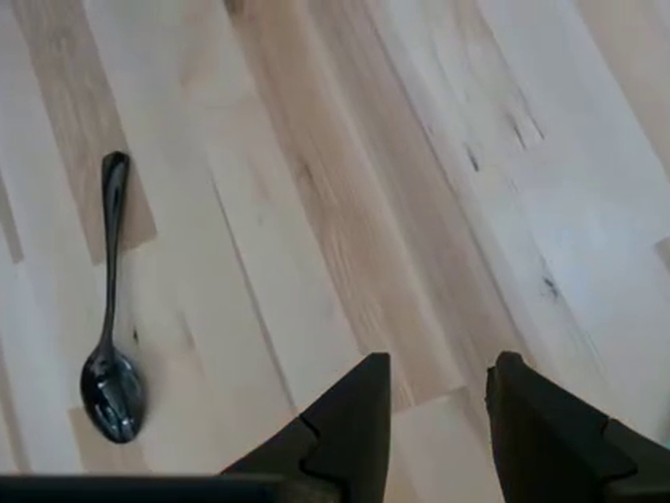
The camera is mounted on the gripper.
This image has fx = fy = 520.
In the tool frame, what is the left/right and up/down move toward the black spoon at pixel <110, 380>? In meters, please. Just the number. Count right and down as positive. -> [-0.167, 0.092]
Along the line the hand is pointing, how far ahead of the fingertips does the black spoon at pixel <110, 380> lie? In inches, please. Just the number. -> 6.0
